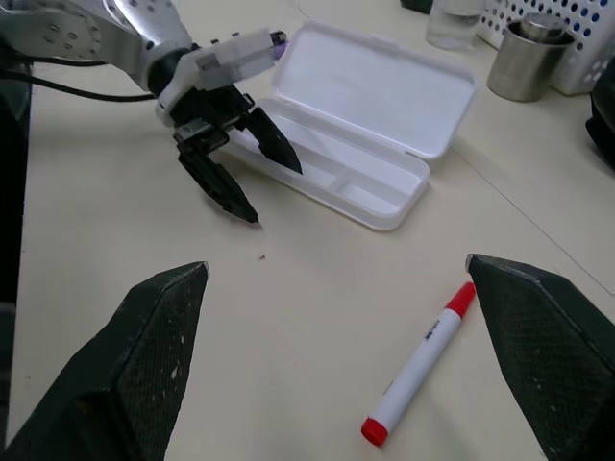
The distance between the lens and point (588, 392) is 0.06 metres.
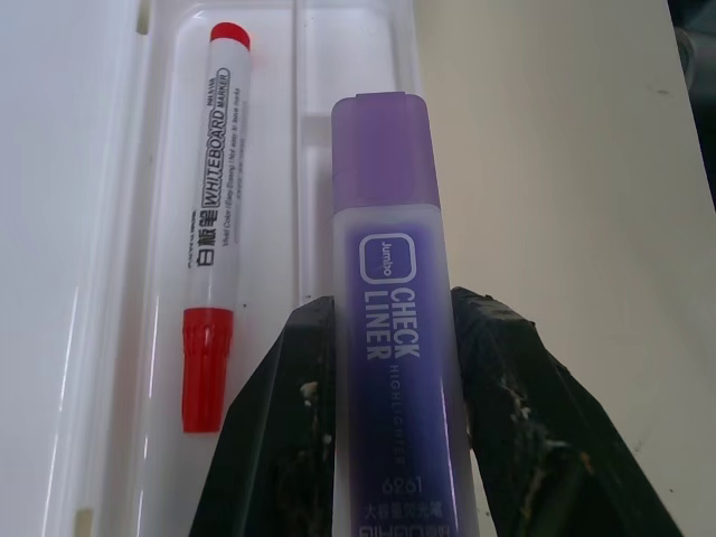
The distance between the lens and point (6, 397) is 0.12 metres.
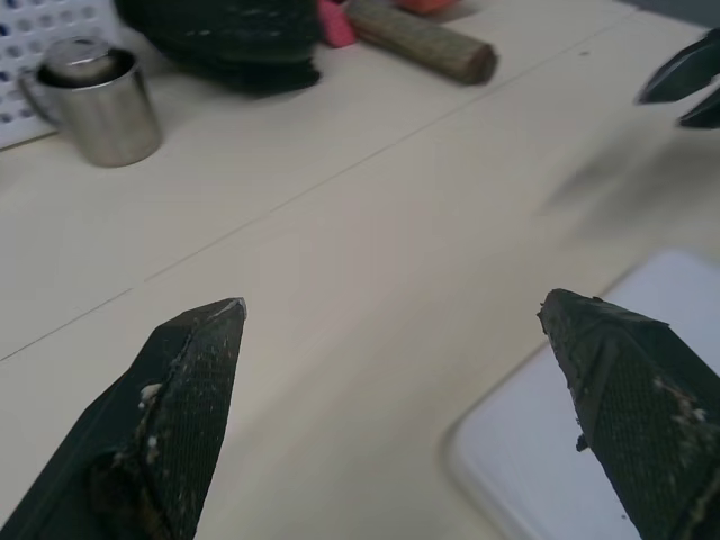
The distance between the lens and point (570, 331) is 0.09 metres.
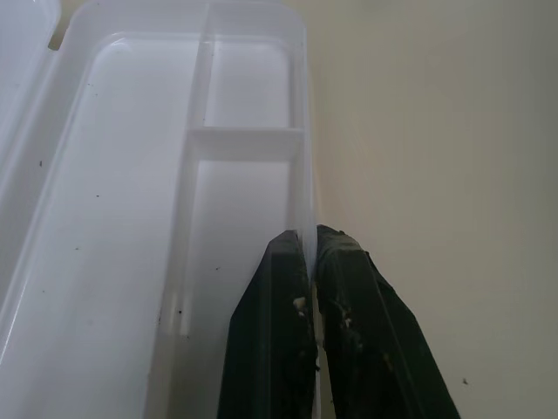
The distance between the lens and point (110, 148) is 0.12 metres.
